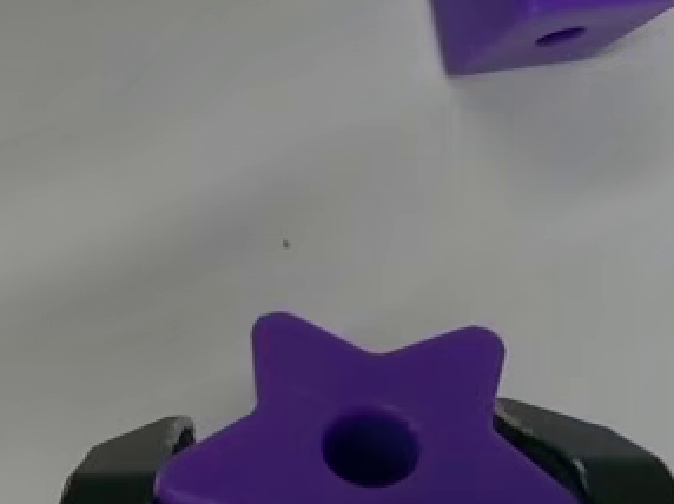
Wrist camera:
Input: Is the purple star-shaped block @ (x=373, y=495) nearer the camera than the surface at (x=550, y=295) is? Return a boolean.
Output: true
